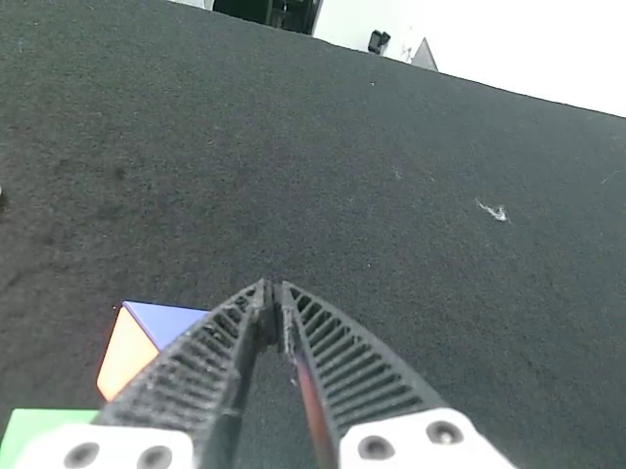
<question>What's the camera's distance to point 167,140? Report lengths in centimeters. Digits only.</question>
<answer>26.1</answer>
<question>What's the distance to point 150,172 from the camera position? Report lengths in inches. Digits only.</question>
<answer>9.6</answer>
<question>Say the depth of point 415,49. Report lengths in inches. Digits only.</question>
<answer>40.9</answer>
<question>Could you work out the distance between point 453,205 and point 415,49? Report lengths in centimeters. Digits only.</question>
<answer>87.3</answer>
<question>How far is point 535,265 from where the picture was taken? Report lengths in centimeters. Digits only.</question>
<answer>26.3</answer>
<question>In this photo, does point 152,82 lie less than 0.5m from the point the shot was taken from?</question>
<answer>yes</answer>
